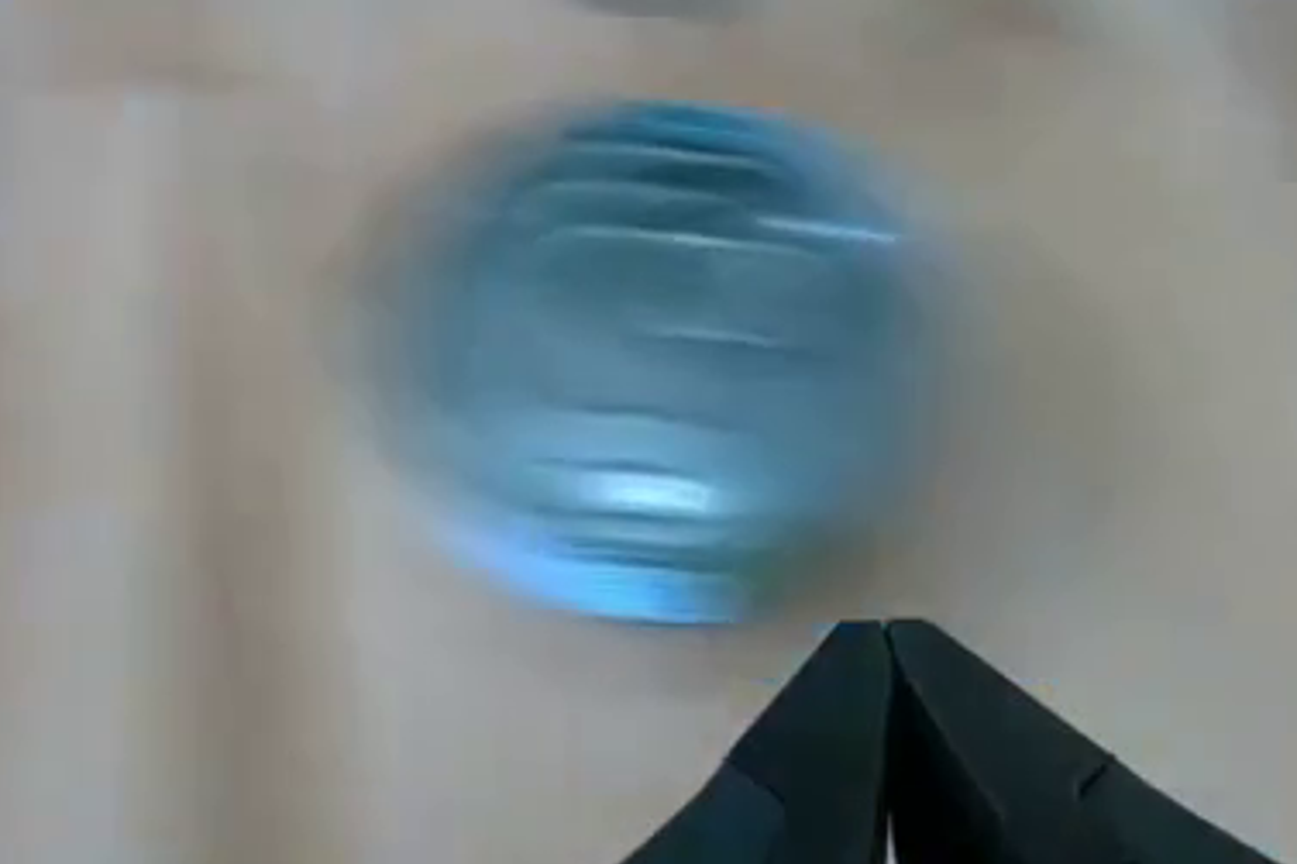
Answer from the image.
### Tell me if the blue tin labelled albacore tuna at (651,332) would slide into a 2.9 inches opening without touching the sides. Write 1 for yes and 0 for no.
0

